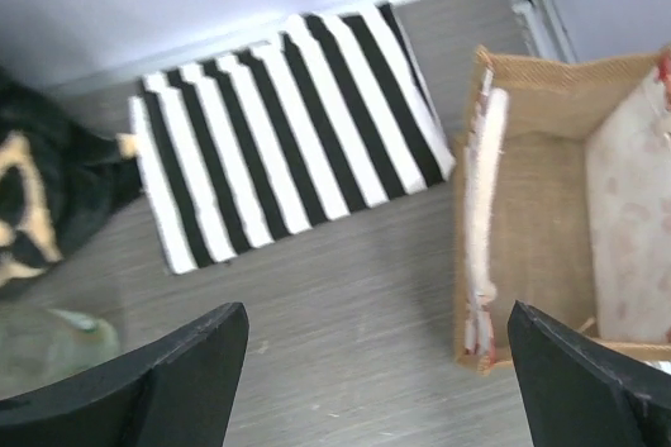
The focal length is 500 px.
**How far is the tan canvas bag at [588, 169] from the end of the gripper fingers, in m? A rough figure will do.**
0.39

**How far is the striped cloth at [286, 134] from the end of the gripper fingers, in m? A rough figure will do.**
0.38

